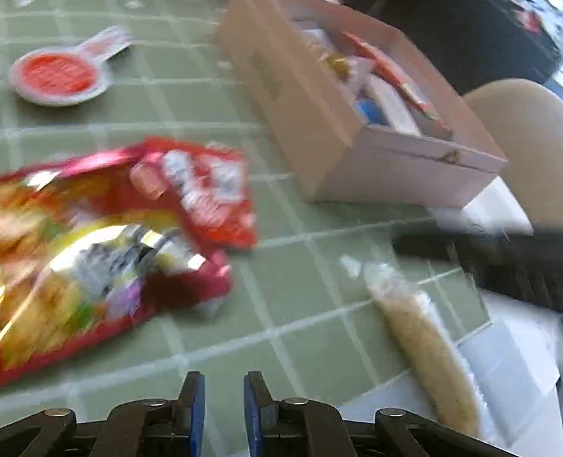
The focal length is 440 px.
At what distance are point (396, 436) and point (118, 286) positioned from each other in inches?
4.98

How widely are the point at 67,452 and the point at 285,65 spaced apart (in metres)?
0.27

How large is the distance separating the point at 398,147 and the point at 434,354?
0.13 metres

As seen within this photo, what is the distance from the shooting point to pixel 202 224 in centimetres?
21.4

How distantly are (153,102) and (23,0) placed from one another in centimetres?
16.7

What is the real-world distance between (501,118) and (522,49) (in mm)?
1312

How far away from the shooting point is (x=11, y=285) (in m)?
0.14

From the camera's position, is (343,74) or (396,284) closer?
(396,284)

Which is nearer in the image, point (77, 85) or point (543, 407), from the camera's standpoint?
point (77, 85)

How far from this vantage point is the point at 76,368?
153 millimetres

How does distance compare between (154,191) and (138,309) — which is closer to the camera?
(138,309)

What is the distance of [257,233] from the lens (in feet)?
0.80

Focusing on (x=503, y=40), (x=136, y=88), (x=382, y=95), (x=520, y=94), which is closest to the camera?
(x=136, y=88)

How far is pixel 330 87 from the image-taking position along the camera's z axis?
0.26 meters

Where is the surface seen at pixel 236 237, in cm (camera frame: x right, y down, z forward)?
(-2.3, 0.5, 22.6)

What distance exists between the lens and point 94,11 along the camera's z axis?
316 millimetres

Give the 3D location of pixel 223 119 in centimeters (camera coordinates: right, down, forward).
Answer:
(-3.8, -7.5, 29.6)

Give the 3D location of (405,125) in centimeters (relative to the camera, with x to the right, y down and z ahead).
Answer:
(9.5, -7.9, 32.2)

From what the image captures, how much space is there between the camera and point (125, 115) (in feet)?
0.83

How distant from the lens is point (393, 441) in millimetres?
79

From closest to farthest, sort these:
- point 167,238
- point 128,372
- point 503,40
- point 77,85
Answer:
point 128,372 → point 167,238 → point 77,85 → point 503,40

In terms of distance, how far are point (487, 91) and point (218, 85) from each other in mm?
653

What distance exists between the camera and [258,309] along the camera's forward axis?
214 millimetres
